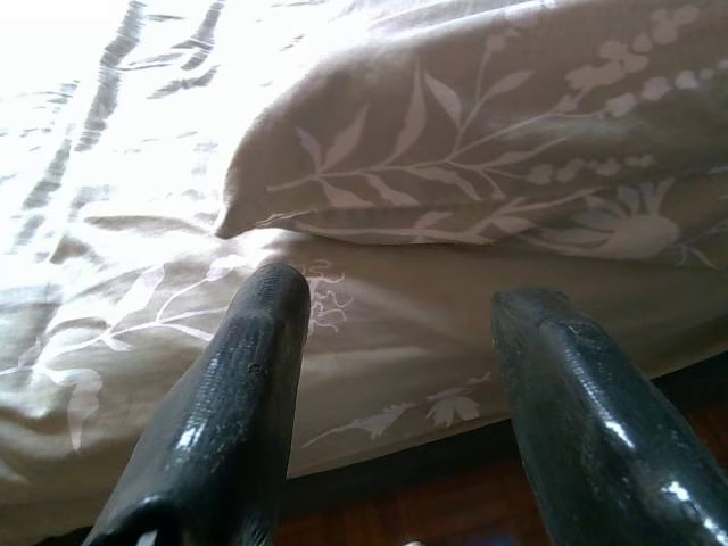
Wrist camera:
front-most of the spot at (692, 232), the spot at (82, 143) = spot at (692, 232)
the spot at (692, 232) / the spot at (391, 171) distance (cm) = 19.2
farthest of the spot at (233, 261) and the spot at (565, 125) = spot at (233, 261)
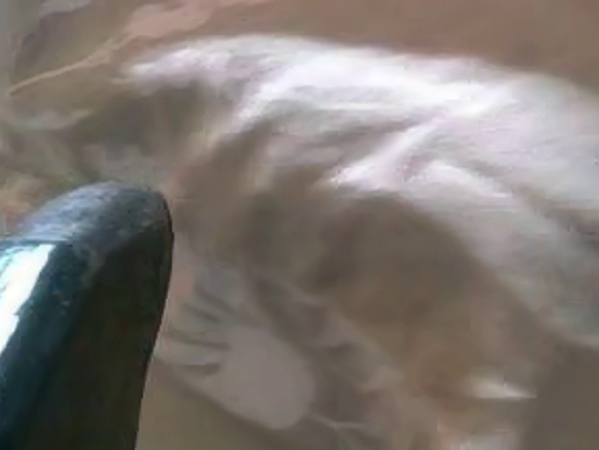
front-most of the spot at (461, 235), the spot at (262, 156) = spot at (461, 235)
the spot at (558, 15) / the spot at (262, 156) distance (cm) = 7.4
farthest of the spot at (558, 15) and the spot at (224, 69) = spot at (224, 69)
